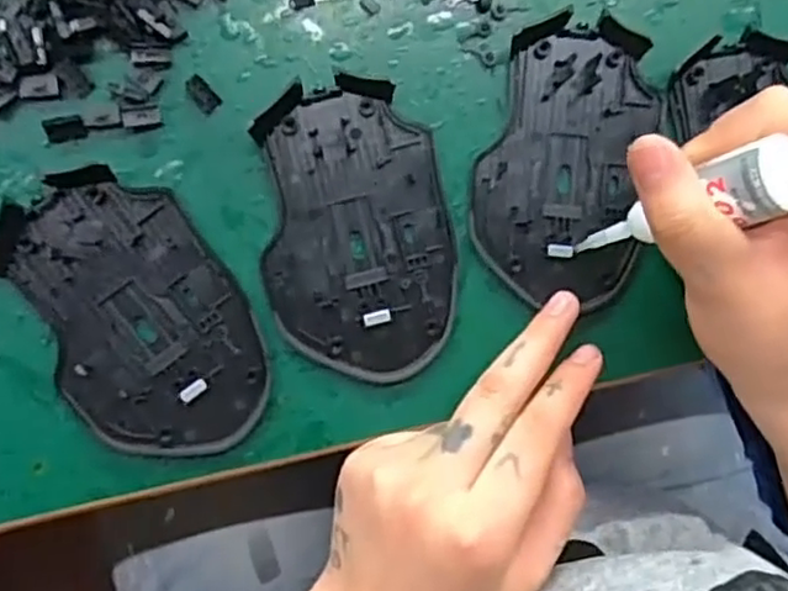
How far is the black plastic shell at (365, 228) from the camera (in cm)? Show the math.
Endpoints: (345, 73), (371, 383)
Real span ≈ 12.0 cm
Apparent span = √((371 - 345)² + (383 - 73)²) = 311 px
Focal length ≈ 780 px
Depth = focal length × real span / apparent span = 780 × 12.0 / 311 = 30.1 cm
